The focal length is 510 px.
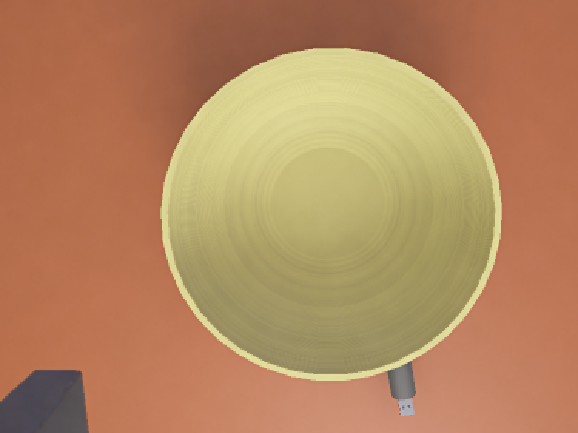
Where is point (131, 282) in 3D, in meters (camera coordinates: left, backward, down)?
(0.093, -0.307, 0.039)

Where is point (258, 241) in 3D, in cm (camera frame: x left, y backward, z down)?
(1.7, -29.0, 1.4)

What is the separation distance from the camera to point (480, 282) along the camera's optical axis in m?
0.24

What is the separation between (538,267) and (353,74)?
15.9 centimetres

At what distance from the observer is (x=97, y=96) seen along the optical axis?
285 mm

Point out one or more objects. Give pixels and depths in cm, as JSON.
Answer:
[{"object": "bowl", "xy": [332, 214], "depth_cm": 28.9}, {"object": "plug", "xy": [403, 387], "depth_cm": 29.9}]

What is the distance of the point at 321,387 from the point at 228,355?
6.0cm

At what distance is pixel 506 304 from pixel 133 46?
25.7 centimetres

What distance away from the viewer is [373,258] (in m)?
0.29

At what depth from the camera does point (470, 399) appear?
0.31m

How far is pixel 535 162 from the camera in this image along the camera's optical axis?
0.924 ft

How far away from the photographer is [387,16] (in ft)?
0.88

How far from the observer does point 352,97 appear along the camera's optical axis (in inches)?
10.18

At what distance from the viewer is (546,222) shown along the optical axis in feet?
0.94

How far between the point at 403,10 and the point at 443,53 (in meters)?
0.03
